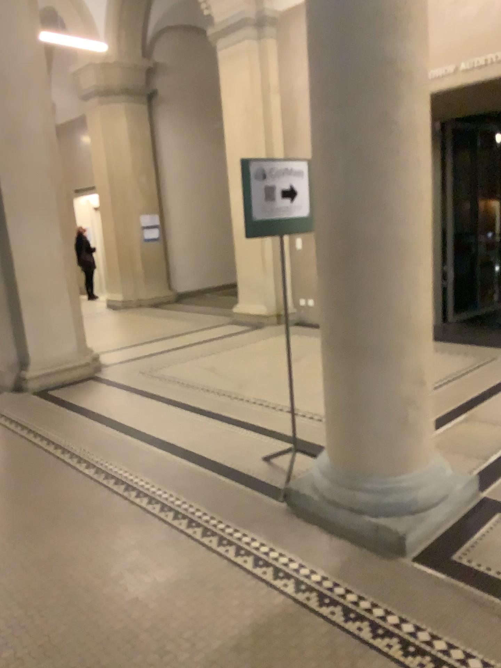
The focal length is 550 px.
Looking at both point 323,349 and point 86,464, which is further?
point 86,464

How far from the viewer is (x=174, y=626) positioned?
2.09 metres

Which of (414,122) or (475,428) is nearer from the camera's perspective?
(414,122)

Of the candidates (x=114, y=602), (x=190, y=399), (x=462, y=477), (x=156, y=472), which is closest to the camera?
(x=114, y=602)

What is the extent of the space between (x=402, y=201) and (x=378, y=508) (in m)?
1.38

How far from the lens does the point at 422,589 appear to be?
2.19 metres

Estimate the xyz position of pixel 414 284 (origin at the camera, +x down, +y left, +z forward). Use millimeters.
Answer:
(-188, -737, 2453)

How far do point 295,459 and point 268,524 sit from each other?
0.72 metres

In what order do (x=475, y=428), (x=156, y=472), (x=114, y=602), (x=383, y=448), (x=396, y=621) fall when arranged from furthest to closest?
(x=475, y=428) → (x=156, y=472) → (x=383, y=448) → (x=114, y=602) → (x=396, y=621)

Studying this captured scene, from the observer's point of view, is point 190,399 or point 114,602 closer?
point 114,602

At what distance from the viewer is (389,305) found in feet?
7.99

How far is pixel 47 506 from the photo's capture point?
311 cm

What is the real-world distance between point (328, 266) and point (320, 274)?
0.22 ft

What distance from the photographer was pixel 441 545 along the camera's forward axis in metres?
2.46

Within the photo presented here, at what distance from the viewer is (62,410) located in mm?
4770

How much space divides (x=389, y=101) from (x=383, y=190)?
356 mm

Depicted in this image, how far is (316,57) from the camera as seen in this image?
7.62 feet

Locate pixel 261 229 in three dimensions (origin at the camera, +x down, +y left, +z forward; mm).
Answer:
(-515, -61, 2922)

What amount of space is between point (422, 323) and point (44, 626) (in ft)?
6.58

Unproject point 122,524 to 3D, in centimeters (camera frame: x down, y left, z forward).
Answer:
(102, 65, 285)

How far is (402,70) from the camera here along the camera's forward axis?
225cm

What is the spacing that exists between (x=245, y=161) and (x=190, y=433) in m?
2.08

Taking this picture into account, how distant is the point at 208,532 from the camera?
2713 mm
